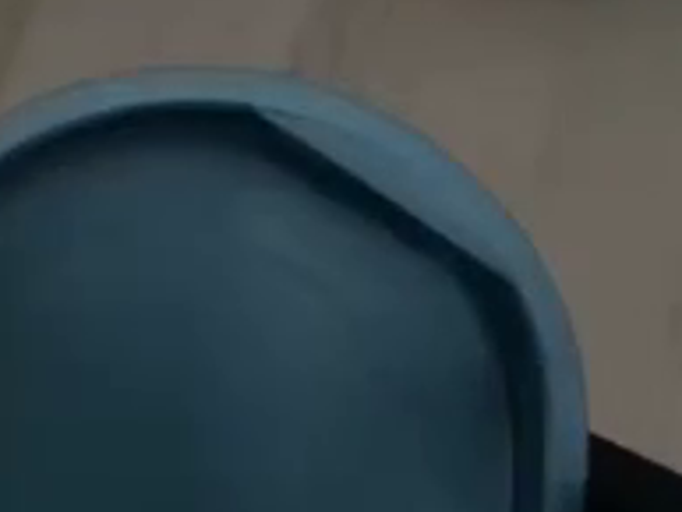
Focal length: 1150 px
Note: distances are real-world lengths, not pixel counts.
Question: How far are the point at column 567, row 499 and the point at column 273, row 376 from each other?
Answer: 0.024 metres

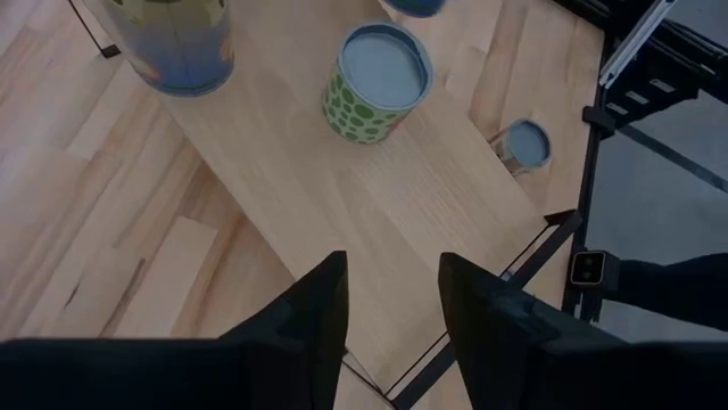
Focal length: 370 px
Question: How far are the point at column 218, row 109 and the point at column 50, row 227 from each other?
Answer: 0.220 metres

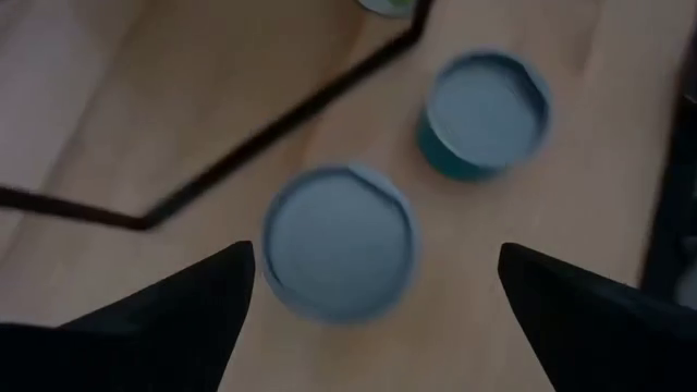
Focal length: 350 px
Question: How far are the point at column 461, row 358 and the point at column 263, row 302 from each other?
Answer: 0.111 metres

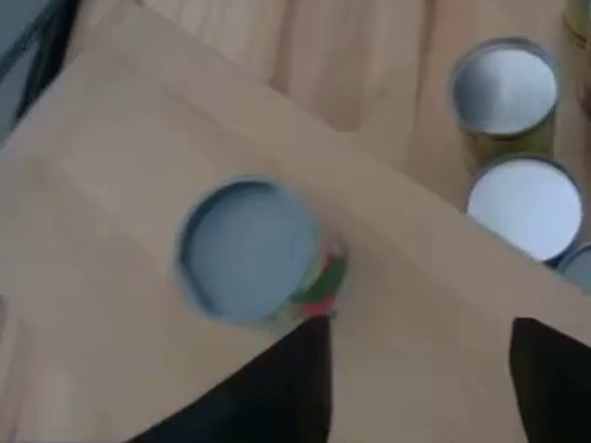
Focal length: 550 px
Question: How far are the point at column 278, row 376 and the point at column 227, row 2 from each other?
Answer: 0.548 metres

